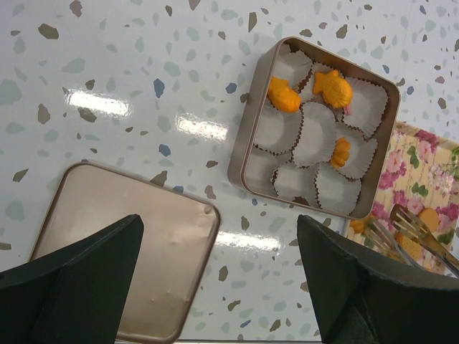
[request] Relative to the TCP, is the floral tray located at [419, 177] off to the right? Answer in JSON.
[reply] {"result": true}
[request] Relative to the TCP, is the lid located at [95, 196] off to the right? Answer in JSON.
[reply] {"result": false}
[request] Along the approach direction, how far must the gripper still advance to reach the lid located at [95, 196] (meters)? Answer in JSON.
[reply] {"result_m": 0.110}
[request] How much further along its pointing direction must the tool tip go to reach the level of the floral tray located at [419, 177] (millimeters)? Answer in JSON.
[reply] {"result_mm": 212}
